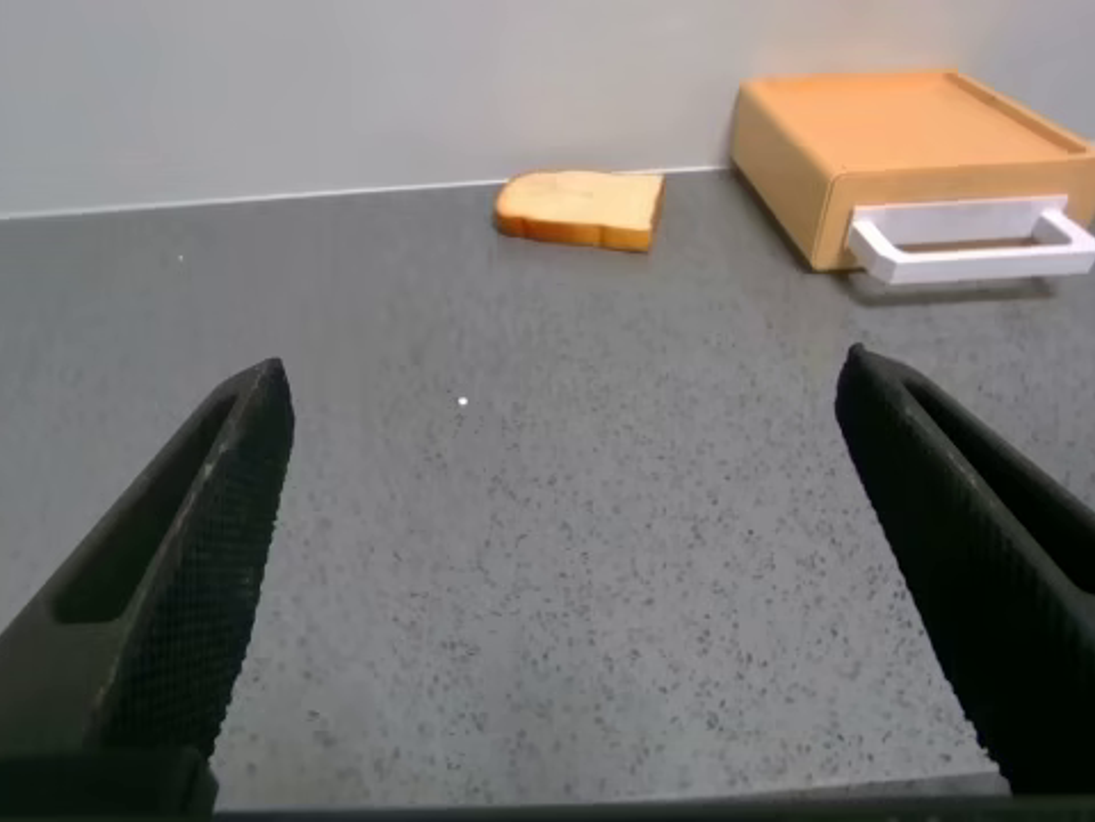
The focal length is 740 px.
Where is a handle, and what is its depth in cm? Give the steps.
Position in the image: (968, 220)
Edges: (850, 246), (1089, 234)
Size in pixels = √((1089 - 850)² + (246 - 234)²) = 239 px
Physical size ≈ 15.3 cm
Distance from the camera = focal length · physical size / size in pixels = 740 · 15.3 / 239 = 47.4 cm
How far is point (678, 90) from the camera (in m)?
0.652
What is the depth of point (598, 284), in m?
0.545
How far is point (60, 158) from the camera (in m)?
0.663
